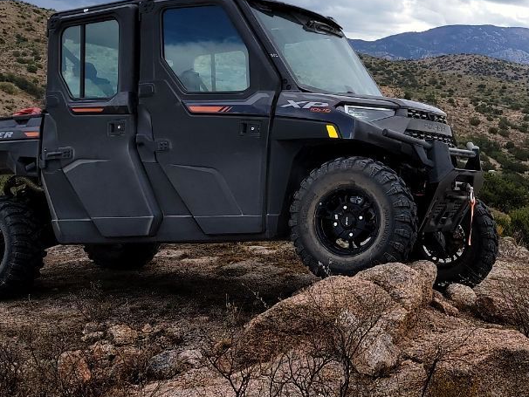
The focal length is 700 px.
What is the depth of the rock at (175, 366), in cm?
427.0
